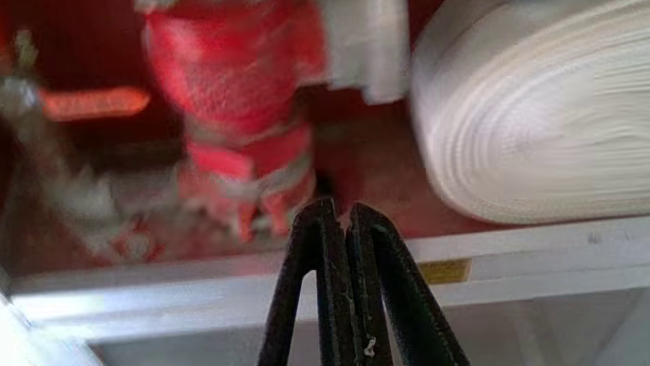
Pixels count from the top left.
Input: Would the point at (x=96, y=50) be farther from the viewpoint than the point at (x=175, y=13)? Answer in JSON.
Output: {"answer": true}
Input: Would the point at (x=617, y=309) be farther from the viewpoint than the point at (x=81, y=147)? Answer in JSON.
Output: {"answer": true}
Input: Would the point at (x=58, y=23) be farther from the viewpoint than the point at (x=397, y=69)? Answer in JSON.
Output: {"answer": true}
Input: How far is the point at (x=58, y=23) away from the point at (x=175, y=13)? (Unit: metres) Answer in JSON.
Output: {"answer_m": 0.136}
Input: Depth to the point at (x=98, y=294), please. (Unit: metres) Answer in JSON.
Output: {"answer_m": 0.468}
